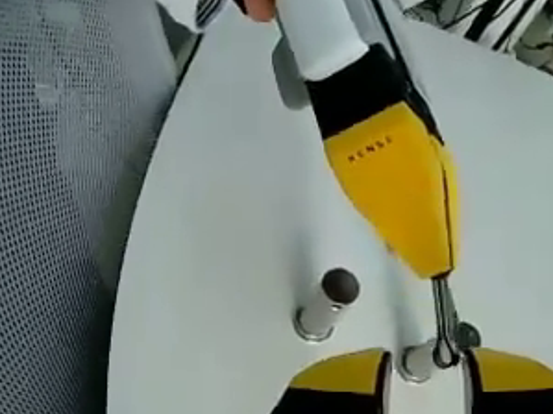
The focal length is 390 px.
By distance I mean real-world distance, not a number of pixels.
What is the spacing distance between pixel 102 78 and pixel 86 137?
0.043 m

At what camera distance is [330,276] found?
0.189 m

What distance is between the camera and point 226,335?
0.227m

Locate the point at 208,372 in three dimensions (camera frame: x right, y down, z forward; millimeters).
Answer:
(-45, 94, 213)

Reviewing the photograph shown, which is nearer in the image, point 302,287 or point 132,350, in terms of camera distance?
point 132,350

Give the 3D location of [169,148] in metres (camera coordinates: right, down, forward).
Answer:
(-0.085, -0.042, 0.294)

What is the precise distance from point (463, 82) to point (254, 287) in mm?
375

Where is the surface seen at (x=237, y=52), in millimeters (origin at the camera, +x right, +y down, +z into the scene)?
(-46, -150, 373)

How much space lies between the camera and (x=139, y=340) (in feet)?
0.706

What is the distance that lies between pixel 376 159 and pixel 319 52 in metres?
0.034

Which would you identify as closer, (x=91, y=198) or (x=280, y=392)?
(x=280, y=392)

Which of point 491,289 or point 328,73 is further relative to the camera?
point 491,289

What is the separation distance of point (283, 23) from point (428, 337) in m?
0.222

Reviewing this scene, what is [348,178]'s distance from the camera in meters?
0.103

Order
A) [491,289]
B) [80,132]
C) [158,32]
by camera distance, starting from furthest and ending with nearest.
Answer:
[158,32] > [491,289] > [80,132]

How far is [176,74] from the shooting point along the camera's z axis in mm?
338

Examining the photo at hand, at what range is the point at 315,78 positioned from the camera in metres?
0.107

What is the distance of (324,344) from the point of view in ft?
0.765

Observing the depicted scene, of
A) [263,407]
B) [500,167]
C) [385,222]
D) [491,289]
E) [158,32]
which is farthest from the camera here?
[500,167]

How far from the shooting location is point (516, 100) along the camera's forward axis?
44.9 cm

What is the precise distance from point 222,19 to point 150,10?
0.132 m

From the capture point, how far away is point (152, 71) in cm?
30.7

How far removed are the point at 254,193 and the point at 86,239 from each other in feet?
0.418
